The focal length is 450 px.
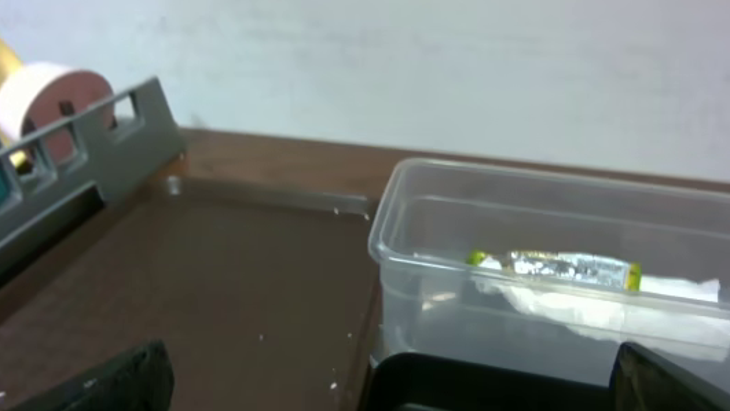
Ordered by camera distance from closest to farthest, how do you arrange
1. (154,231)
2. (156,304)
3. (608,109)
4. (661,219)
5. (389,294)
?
(389,294), (661,219), (156,304), (154,231), (608,109)

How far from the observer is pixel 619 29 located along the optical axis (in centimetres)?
47.6

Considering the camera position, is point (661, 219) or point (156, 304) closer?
point (661, 219)

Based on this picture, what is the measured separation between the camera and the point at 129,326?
0.349 m

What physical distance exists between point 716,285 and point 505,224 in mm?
171

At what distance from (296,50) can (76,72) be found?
0.787 feet

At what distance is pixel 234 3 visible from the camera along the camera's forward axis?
1.840 ft

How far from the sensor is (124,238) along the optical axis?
0.443 metres

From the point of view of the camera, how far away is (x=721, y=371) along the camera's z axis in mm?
258

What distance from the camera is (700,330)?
24.1 cm

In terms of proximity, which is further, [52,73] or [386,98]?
[386,98]

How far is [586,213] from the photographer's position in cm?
34.9

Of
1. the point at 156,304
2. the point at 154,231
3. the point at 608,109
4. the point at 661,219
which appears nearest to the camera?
the point at 661,219

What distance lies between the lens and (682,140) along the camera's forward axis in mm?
515

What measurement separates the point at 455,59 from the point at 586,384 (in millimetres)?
392

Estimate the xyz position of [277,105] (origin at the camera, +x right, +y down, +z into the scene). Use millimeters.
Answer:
(-119, -136, 615)

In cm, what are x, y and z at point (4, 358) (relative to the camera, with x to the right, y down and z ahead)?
(-25.6, 10.9, 32.4)

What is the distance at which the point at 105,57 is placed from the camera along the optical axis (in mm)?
640

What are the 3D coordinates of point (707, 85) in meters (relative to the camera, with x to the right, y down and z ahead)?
(0.383, -0.134, 0.482)

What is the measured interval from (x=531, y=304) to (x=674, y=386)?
0.193 meters

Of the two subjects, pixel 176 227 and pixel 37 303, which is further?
pixel 176 227

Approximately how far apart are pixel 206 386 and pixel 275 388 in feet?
0.154

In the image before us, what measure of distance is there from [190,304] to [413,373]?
0.645ft
